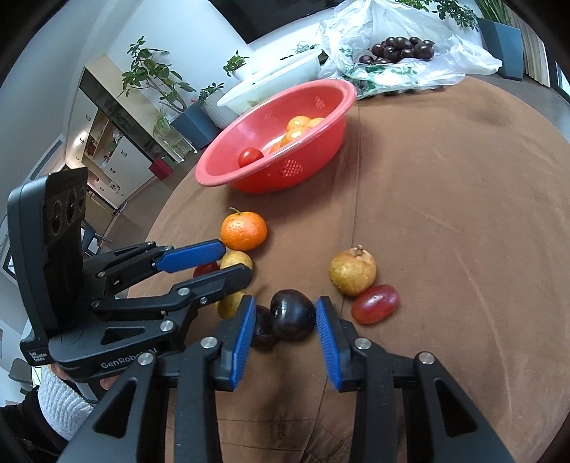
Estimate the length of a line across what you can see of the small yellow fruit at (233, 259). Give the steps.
Actual size ~ 2.5 cm
Endpoints: (221, 259), (252, 260)
Apparent size = sqrt((252 - 221)**2 + (260 - 259)**2) = 31 px
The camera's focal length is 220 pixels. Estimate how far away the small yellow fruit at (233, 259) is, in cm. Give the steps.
Distance = focal length * actual size / apparent size = 220 * 2.5 / 31 = 17.7 cm
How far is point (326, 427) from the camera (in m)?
0.09
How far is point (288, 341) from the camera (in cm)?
13.0
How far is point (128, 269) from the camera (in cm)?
13.7
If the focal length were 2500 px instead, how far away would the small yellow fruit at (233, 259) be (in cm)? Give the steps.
Distance = focal length * actual size / apparent size = 2500 * 2.5 / 31 = 201.6 cm
